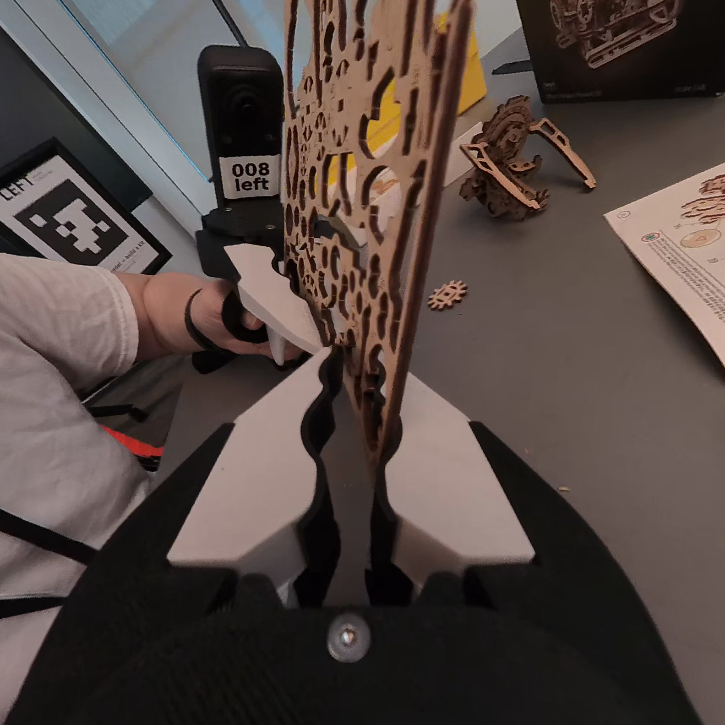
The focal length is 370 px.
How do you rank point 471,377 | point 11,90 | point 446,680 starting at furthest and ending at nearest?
point 11,90
point 471,377
point 446,680

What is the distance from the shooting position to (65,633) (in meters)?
0.051

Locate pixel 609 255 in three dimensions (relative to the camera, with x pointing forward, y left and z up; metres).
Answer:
(0.222, -0.144, 0.061)

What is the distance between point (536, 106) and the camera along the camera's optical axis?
422 mm

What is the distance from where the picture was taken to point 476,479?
7.8 cm

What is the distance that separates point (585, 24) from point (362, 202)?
35.3 centimetres

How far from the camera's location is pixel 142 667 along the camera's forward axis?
0.147 feet

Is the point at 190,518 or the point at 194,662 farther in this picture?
the point at 190,518

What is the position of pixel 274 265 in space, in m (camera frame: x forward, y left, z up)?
(0.207, 0.049, 0.053)

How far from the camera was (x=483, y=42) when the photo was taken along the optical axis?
249.9cm

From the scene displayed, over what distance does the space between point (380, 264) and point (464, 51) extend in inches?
1.83

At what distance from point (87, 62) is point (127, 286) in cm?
275.9

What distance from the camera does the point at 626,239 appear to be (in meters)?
0.221

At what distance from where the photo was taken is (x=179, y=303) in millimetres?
405

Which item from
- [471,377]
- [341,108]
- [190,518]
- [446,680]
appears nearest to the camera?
[446,680]

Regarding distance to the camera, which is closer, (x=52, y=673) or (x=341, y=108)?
(x=52, y=673)

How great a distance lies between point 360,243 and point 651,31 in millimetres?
274

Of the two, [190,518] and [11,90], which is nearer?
[190,518]

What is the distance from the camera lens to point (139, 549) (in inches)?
2.47

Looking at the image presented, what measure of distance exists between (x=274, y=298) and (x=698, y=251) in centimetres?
20.9

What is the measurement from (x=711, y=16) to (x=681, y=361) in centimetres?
23.8

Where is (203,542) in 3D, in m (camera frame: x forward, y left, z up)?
(0.064, 0.029, -0.033)

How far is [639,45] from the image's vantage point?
11.38 inches
